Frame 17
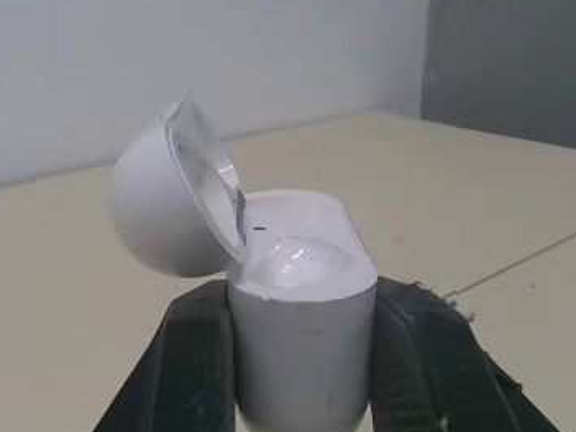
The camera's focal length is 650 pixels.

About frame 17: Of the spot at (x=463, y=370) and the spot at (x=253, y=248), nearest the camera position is the spot at (x=463, y=370).
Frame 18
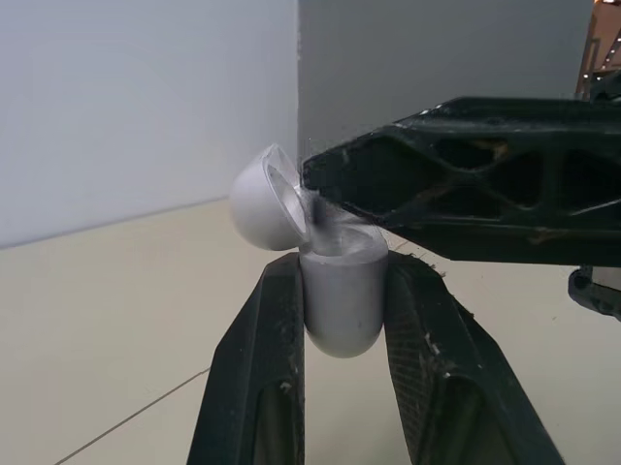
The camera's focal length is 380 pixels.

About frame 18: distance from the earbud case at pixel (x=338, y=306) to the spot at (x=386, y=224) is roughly 20 mm
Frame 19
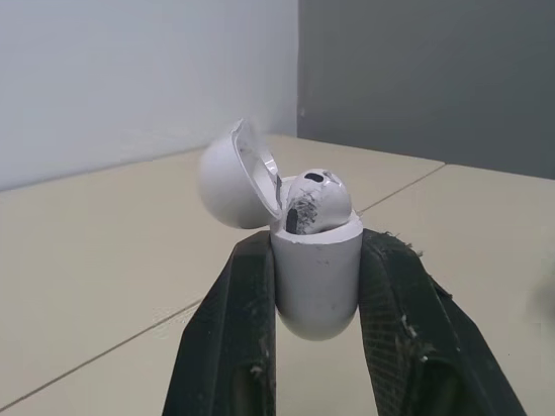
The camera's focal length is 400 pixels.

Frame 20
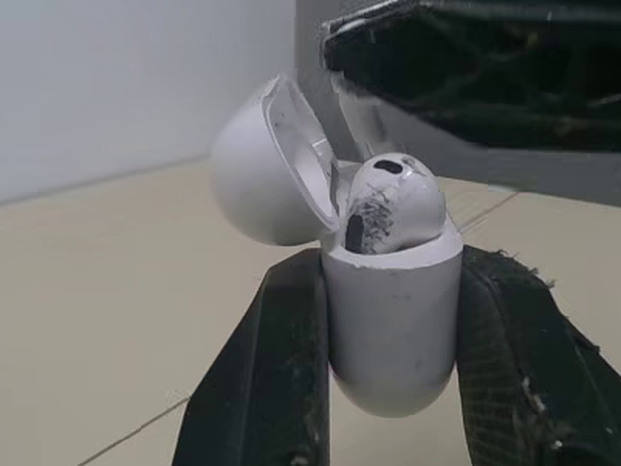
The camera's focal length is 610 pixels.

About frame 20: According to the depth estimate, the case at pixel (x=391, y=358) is 81 mm from the camera.
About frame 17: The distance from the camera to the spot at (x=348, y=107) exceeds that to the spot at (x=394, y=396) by 790 mm.
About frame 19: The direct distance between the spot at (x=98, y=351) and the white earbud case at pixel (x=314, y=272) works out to 223 mm.
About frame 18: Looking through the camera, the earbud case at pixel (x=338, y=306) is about 81 mm away.
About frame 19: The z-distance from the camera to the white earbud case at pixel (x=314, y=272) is 79 mm.
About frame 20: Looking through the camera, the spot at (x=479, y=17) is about 86 mm away.
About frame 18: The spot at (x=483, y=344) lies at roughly 64 mm from the camera.
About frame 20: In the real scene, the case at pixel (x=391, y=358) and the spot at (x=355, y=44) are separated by 48 mm, point to point.
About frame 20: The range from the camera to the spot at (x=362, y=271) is 79 mm.
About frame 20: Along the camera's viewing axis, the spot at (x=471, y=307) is 79 mm out.
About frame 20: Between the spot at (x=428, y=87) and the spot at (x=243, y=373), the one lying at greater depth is the spot at (x=428, y=87).
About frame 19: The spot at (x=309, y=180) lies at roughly 82 mm from the camera.
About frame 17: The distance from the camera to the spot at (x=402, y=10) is 876 mm.
